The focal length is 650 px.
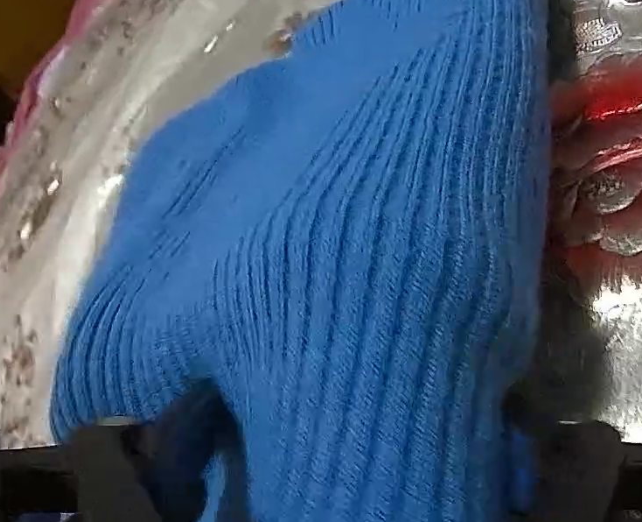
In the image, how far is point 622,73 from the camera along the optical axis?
188 millimetres

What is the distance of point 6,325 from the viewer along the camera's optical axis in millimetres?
446

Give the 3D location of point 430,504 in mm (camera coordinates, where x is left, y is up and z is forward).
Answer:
(-16, -36, 90)

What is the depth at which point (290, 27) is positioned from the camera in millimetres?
352

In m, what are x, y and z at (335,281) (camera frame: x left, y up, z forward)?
(-0.002, -0.004, 0.112)

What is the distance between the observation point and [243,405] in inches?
4.41

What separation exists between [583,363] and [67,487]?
0.12 meters

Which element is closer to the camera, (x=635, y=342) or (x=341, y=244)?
(x=341, y=244)

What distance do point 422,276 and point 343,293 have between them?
1.4 centimetres

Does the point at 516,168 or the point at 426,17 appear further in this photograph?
the point at 426,17

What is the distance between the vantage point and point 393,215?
0.12m

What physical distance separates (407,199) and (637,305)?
0.223 ft

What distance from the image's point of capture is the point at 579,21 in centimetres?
21.2

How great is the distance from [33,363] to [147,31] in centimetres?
35.1

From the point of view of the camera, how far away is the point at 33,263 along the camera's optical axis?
0.46m

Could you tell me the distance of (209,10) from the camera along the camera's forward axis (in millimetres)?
441

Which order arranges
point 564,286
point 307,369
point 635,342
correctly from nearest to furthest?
point 307,369, point 635,342, point 564,286

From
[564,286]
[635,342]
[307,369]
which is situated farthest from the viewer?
[564,286]

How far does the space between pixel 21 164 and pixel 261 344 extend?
635mm

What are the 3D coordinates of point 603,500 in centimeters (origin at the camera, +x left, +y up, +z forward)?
(-3.3, -2.9, 6.9)

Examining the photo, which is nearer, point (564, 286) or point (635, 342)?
point (635, 342)

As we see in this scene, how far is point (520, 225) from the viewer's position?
0.12 meters
